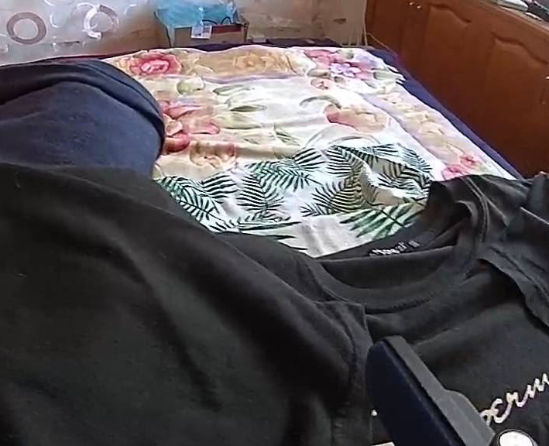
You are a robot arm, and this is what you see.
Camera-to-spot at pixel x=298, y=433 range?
0.18 m

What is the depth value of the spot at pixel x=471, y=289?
0.28 m

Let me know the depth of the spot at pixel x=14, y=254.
0.14 m

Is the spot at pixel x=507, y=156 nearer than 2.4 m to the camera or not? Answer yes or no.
yes

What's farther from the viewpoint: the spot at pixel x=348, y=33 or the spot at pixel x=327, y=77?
the spot at pixel x=348, y=33

